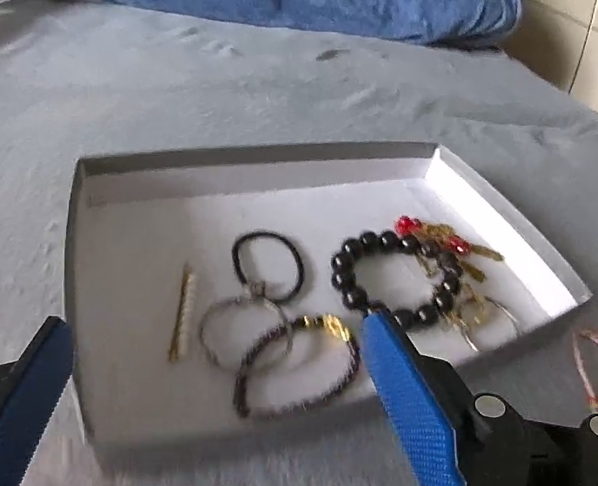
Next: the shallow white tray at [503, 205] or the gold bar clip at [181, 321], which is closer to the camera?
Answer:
The gold bar clip.
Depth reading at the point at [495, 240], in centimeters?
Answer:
Roughly 31.7 centimeters.
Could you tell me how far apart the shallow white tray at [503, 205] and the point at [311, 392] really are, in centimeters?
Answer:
Roughly 21.2 centimeters.
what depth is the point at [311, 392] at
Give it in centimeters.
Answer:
Roughly 19.7 centimeters.
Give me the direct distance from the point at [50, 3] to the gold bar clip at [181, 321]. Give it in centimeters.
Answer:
Roughly 84.6 centimeters.
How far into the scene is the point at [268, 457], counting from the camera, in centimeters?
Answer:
Roughly 16.9 centimeters.
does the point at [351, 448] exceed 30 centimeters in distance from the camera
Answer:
No.
